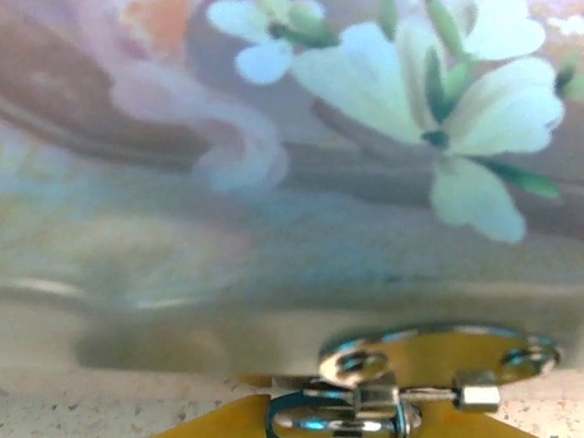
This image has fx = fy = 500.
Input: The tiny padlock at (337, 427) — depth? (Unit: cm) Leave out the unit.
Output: 7.3
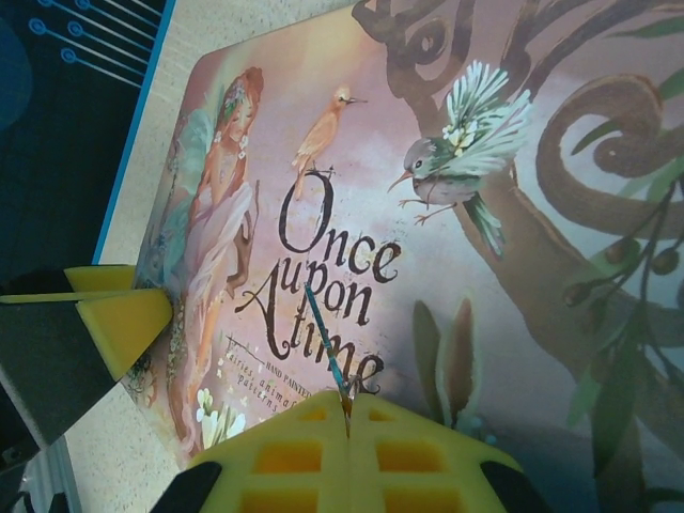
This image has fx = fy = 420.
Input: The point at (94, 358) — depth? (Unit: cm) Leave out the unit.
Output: 16.2
